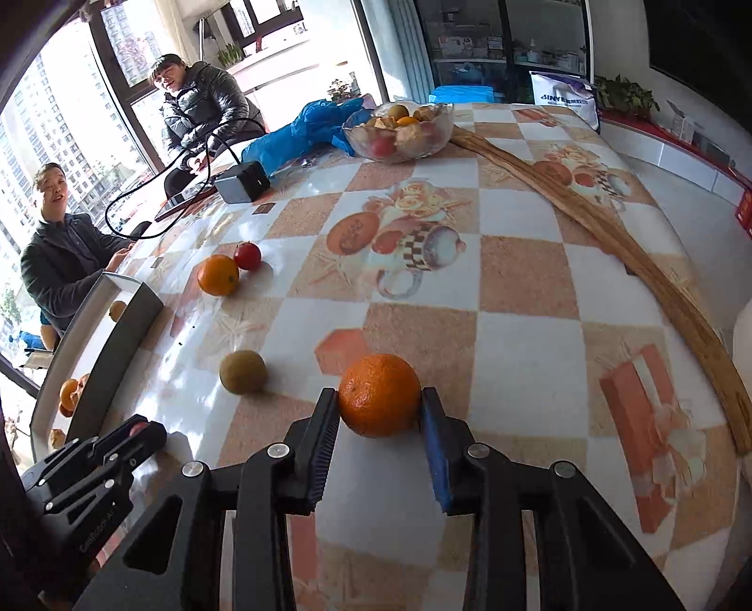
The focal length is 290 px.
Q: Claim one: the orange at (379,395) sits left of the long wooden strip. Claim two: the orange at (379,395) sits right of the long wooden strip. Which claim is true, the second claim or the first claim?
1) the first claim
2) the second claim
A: 1
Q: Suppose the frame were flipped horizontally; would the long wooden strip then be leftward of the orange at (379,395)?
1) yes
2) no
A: 1
